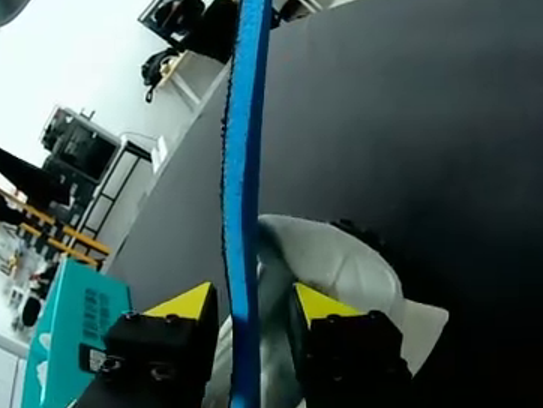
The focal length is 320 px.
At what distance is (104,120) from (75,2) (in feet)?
3.923

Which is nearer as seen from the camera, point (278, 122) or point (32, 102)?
point (278, 122)

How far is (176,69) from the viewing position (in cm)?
219.1

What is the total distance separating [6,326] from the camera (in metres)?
2.196

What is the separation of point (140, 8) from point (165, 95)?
35.34 inches

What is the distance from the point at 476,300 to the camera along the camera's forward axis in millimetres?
151

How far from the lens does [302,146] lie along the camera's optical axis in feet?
1.182

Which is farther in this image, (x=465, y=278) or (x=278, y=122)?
(x=278, y=122)

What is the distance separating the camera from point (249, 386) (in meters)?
0.093

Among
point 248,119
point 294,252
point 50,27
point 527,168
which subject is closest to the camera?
point 248,119

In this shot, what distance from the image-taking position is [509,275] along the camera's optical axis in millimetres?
141

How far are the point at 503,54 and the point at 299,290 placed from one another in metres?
0.250

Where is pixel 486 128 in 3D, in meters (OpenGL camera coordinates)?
(0.158, 0.049, -0.187)

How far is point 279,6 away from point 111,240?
3.048 metres

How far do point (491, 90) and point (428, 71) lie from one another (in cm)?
7.6

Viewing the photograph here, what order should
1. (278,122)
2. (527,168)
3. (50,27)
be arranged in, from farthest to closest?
1. (50,27)
2. (278,122)
3. (527,168)

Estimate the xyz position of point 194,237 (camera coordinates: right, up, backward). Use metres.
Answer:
(-0.113, -0.051, -0.459)

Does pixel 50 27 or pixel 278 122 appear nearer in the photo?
pixel 278 122

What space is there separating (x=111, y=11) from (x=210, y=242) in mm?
2881

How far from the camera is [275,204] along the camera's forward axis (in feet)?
1.137

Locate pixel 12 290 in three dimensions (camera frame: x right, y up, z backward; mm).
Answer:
(-2678, -1022, -2433)

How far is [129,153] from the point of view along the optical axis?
2.753 meters

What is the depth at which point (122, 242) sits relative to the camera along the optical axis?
75.9 cm
